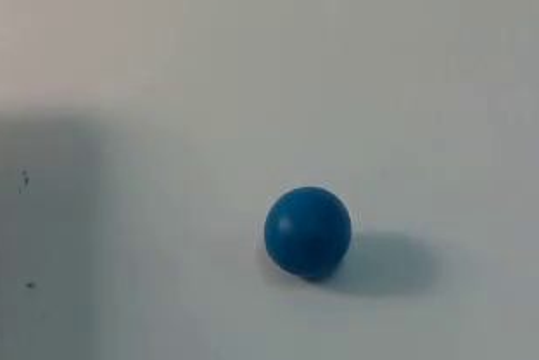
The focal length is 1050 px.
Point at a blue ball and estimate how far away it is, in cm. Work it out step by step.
Position in the image: (306, 234)
Opposite edges: (307, 187), (307, 279)
Size in pixels = 279 − 187 = 92 px
True size ≈ 4.5 cm
Depth = focal length × true size ÷ size in pixels = 1050 × 4.5 ÷ 92 = 51.4 cm
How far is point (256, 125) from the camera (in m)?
0.61
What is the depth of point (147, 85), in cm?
63.2
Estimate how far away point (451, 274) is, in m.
0.53
